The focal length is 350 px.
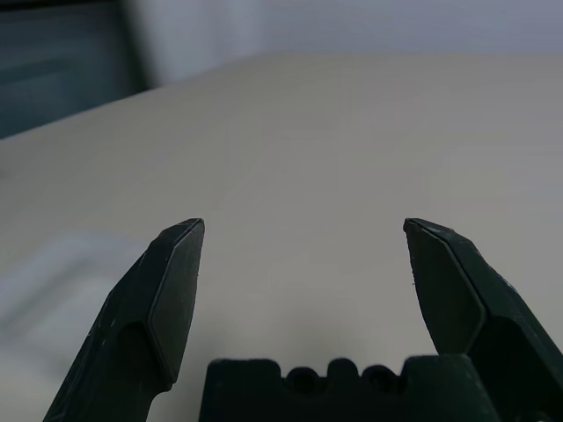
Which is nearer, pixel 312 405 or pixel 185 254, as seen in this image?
pixel 312 405

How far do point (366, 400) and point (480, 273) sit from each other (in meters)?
0.051

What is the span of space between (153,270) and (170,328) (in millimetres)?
15

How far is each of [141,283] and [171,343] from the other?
17mm

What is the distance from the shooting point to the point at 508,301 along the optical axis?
0.078 m

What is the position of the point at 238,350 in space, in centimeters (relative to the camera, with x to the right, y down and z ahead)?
(-2.2, 8.1, 20.0)

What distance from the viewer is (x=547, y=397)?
6.5cm

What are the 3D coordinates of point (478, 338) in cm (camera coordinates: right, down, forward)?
(4.7, 3.0, 8.0)

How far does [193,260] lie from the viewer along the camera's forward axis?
0.110 metres

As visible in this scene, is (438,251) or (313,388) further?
(438,251)

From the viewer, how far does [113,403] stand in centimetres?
6.5

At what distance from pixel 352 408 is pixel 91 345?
0.050 m

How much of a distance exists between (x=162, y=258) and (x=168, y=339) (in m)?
0.020

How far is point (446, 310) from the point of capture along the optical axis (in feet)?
0.310

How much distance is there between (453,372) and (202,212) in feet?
0.996

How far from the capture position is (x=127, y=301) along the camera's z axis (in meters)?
0.077

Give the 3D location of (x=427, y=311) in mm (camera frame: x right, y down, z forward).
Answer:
(46, 31, 106)

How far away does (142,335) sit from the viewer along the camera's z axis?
7.5 centimetres

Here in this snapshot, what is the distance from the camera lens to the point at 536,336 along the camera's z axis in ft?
0.229

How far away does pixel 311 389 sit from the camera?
2.37 inches
